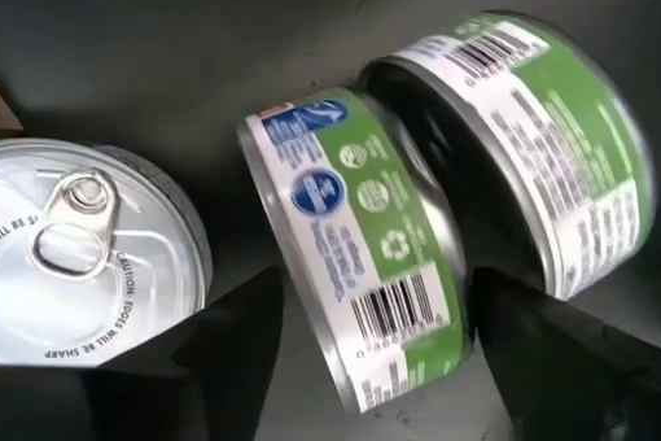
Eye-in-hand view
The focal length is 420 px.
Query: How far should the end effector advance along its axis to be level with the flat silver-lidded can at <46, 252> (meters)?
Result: 0.009m
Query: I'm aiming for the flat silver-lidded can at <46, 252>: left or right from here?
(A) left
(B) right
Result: (A)
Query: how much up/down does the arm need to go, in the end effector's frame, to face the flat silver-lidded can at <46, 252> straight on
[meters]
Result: up: 0.005m
